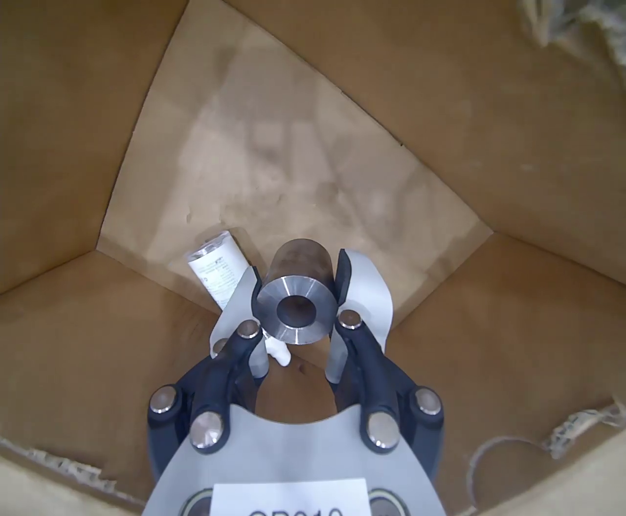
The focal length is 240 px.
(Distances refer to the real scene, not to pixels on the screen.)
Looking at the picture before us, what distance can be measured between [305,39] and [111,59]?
0.108 m

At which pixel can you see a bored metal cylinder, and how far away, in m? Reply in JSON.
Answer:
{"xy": [298, 306], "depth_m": 0.110}

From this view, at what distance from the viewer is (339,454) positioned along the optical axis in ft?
0.216

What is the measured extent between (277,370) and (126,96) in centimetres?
24.6

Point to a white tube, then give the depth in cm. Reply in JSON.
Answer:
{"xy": [215, 273], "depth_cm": 18.1}

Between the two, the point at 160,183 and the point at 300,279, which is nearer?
the point at 300,279

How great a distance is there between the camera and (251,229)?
0.206m

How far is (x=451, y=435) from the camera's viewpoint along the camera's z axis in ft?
0.509

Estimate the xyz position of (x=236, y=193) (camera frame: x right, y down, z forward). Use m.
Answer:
(-0.055, -0.056, 0.194)

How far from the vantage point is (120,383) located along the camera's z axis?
0.149m

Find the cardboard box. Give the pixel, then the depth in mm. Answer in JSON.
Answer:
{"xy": [440, 122], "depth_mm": 118}

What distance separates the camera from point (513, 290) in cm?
16.9

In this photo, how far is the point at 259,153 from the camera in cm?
18.2

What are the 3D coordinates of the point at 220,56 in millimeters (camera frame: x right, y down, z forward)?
(-57, -143, 155)

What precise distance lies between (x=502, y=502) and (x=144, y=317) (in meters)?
0.257

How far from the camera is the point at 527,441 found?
120 millimetres

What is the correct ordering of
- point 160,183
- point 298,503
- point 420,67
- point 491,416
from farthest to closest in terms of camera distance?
1. point 160,183
2. point 491,416
3. point 420,67
4. point 298,503

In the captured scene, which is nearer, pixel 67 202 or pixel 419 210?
pixel 67 202

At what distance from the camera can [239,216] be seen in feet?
0.661

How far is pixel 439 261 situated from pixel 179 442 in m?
0.229
